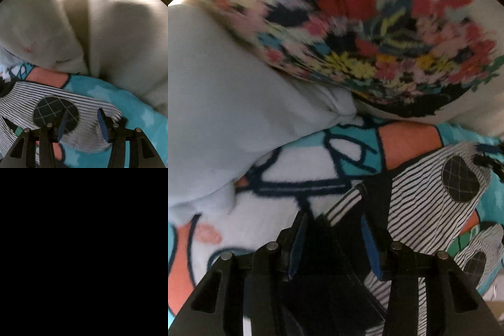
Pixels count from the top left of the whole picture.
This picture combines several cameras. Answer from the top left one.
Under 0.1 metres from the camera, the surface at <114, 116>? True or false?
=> false
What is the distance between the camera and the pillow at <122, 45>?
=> 9.0 centimetres
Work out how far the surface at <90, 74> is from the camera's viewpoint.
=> 18.6 centimetres
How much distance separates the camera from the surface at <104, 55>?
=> 11.9 centimetres
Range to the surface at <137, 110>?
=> 15.9 centimetres
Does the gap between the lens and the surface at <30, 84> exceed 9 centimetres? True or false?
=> true
